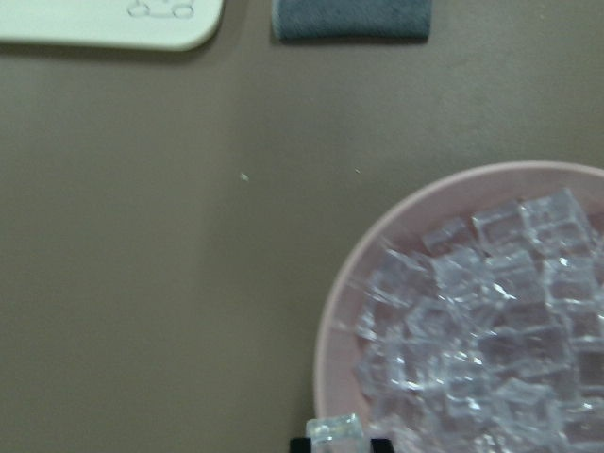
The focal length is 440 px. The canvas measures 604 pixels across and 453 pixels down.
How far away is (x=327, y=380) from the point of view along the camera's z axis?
7.76 inches

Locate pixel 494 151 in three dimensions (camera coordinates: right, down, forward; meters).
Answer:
(0.135, -0.052, 0.308)

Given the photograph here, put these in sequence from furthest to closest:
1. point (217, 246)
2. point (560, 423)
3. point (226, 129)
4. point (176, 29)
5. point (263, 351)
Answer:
point (176, 29), point (226, 129), point (217, 246), point (263, 351), point (560, 423)

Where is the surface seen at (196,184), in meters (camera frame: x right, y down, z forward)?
(-0.082, -0.031, 0.335)

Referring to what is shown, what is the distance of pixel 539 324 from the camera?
0.225m

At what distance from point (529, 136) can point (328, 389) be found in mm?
229

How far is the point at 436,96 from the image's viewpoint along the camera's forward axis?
0.324 m

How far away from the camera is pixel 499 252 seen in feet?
0.768

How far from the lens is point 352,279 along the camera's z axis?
0.210 m

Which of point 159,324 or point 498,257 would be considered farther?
point 159,324

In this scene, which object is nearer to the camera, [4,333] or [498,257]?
[498,257]

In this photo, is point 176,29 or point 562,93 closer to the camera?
point 562,93

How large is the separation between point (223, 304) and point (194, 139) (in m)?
0.132

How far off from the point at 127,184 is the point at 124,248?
5.1 centimetres

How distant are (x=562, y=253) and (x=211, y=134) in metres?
0.252

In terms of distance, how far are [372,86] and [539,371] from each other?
0.730ft

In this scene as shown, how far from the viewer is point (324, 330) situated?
0.196m

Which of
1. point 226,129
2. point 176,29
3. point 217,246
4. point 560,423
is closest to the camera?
point 560,423

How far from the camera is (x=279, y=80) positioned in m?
0.346

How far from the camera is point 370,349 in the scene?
24.1 centimetres

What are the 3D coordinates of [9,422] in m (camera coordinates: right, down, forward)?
(-0.211, 0.142, 0.312)

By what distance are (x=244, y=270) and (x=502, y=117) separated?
215 millimetres

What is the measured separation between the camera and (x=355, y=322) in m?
0.238
